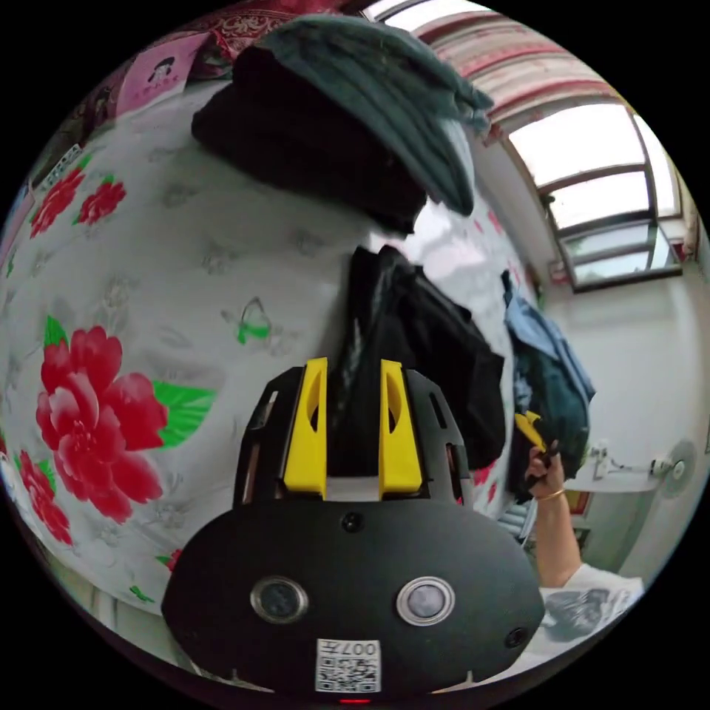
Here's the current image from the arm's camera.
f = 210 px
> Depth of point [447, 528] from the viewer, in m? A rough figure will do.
Roughly 0.04 m.
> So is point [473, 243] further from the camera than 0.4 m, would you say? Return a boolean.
True
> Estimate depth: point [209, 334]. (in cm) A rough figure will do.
Around 19 cm.
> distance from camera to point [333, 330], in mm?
The camera is 279 mm from point [333, 330].
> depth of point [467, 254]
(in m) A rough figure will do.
I'd estimate 0.60 m.
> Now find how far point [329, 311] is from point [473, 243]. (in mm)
The distance is about 740 mm.
